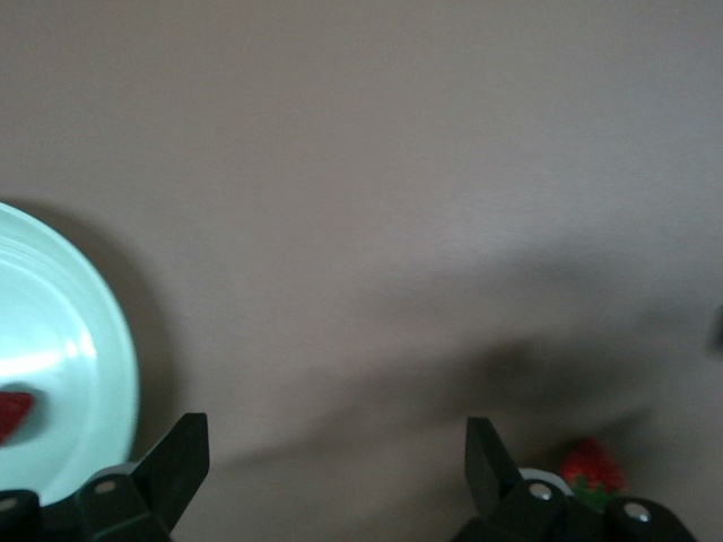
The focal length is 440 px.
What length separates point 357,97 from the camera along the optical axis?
0.255 m

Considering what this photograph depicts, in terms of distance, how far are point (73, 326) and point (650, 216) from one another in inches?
13.21

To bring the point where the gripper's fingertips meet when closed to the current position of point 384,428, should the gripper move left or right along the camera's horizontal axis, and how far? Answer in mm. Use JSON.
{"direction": "right", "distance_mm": 21}

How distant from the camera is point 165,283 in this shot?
23.4 centimetres

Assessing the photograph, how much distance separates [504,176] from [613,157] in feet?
0.241

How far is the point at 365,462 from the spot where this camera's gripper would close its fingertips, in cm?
8.6

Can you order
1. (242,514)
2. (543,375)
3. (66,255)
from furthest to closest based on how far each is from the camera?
(543,375), (242,514), (66,255)

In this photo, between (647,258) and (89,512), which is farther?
(647,258)

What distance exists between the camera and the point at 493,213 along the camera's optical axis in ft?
0.848

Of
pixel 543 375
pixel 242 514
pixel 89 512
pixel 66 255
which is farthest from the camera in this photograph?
pixel 543 375

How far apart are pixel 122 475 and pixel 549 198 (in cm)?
25.1

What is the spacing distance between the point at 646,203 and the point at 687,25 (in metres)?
0.123

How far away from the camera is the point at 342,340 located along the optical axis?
24.3 cm

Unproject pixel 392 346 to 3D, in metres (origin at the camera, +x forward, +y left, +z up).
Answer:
(0.246, -0.015, -0.039)

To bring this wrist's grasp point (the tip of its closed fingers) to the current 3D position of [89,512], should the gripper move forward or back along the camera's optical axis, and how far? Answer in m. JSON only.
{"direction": "back", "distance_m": 0.070}

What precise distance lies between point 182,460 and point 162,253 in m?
0.137

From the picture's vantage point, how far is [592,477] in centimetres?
22.5

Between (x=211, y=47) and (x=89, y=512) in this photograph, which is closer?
(x=89, y=512)

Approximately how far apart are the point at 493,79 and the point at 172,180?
0.647 ft

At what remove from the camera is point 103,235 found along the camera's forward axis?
9.16 inches

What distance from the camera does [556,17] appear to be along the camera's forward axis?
0.896 ft

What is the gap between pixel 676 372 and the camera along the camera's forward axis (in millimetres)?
265

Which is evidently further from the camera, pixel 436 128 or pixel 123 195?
pixel 436 128

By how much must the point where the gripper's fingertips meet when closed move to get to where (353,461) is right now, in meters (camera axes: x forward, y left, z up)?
(0.075, -0.004, -0.039)

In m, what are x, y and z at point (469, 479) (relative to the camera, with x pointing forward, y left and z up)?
(0.145, -0.035, -0.068)

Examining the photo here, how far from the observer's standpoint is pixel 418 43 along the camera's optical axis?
261 millimetres

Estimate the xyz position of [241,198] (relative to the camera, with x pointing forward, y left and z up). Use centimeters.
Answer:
(24.3, 6.9, 4.3)
